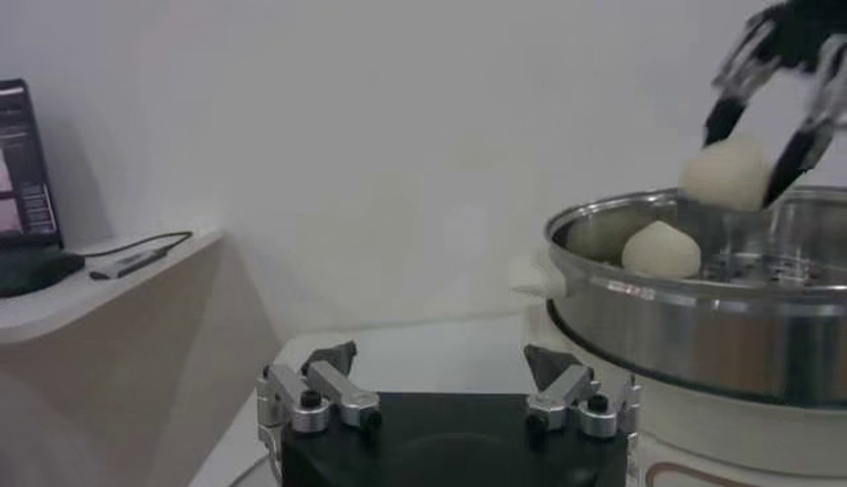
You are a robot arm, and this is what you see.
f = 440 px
the handle seen at (536, 278) real width:
4.7 cm
the handle seen at (536, 278) camera distance:
36.2 cm
